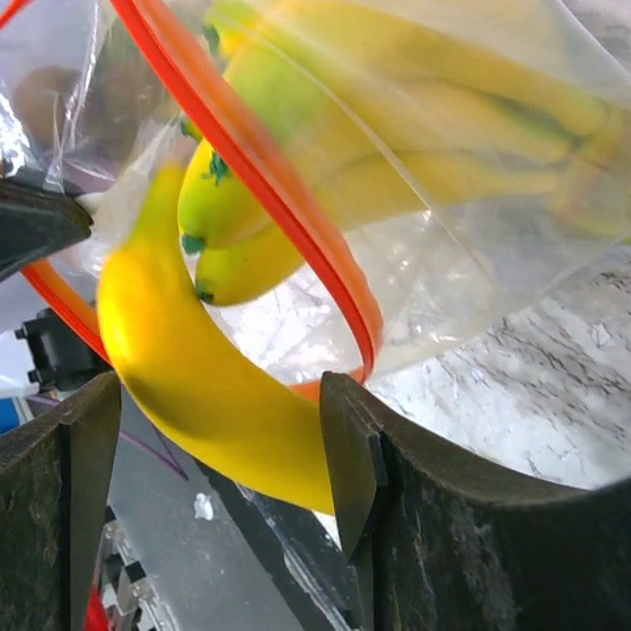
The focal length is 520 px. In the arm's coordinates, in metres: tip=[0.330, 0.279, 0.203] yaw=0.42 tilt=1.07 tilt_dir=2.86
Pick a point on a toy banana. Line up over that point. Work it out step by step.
Toy banana: pixel (220, 406)
Spot straight below the gripper: (526, 293)
Offset right in the image ~ 0.011 m (as if seen from straight overhead; perspective puts the point's pixel left of the landing spot)
Offset up in the image ~ -0.002 m
Image right, in the arm's axes = (cos(yaw), sin(yaw)) = (cos(0.42), sin(0.42)) = (0.913, 0.408)
Image up, in the arm's axes = (-sin(yaw), cos(yaw)) = (-0.408, 0.913)
Move = offset right * image right + offset up * image up = 0.011 * (0.913, 0.408) + (-0.002) * (-0.408, 0.913) = (0.011, 0.003) m
New position = tip + move = (0.330, 0.279) + (0.011, 0.003) = (0.341, 0.282) m
Length of the move = sqrt(0.011**2 + 0.003**2) = 0.011 m
Lined up before moving (within 0.02 m)? 0.011 < 0.02, so yes
